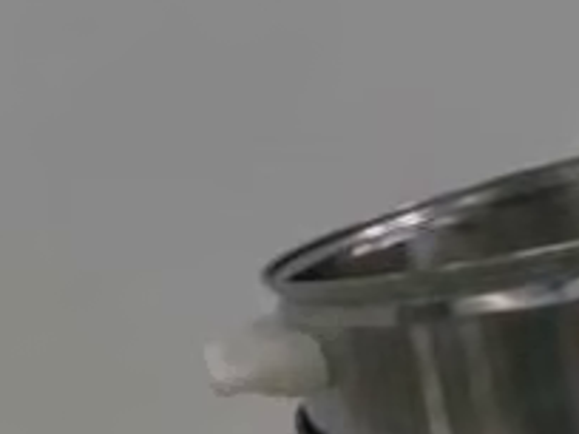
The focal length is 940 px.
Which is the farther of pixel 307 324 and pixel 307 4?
pixel 307 4

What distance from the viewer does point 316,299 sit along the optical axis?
0.37m

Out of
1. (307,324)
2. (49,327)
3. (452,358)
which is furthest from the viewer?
(49,327)

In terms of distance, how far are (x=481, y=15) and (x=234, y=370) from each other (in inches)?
16.98

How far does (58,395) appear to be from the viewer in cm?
69.7

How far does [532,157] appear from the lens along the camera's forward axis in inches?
29.03

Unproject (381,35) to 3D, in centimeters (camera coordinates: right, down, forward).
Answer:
(6.5, -13.4, 71.9)

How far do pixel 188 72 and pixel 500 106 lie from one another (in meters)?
0.23

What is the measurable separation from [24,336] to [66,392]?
0.179 ft

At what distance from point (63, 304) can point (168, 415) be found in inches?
4.60

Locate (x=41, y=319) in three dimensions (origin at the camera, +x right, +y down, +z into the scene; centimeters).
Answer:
(-19.0, 7.8, 69.4)

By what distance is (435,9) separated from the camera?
72.4 cm

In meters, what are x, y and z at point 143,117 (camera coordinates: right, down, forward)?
(-0.111, -0.074, 0.699)

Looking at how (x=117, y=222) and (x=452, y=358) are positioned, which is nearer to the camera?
(x=452, y=358)

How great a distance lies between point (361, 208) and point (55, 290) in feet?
0.79

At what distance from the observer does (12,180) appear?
2.257 ft

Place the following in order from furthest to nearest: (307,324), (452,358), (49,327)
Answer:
(49,327), (307,324), (452,358)

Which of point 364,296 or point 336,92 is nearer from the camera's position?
point 364,296

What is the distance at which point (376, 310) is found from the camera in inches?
13.57

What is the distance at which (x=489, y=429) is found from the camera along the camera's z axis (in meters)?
0.33

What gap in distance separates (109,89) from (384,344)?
414 millimetres

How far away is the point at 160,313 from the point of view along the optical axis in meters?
0.70

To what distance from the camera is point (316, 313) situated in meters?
0.37
